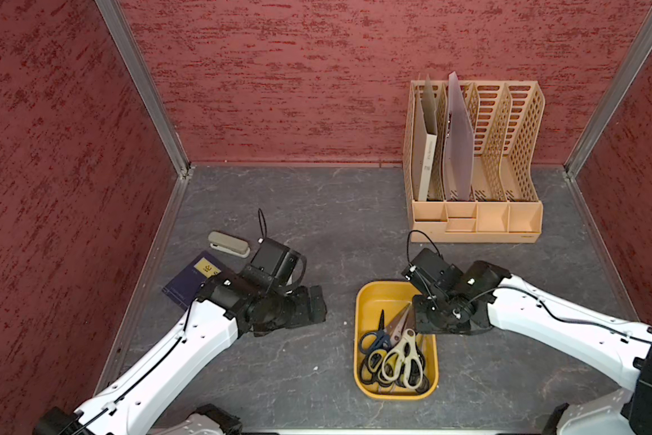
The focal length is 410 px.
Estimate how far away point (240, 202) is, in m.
1.152
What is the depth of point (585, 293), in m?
0.980
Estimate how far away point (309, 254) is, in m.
1.044
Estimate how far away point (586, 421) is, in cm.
58.0
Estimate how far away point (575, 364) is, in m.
0.867
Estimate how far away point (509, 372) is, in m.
0.862
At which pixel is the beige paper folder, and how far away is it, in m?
(425, 130), 0.877 m
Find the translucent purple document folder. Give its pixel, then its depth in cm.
(459, 178), 119.1 cm
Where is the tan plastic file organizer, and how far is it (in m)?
(475, 152), 1.237 m
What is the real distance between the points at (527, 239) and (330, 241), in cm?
51.0
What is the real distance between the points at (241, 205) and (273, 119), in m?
0.257
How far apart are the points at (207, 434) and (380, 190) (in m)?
0.739
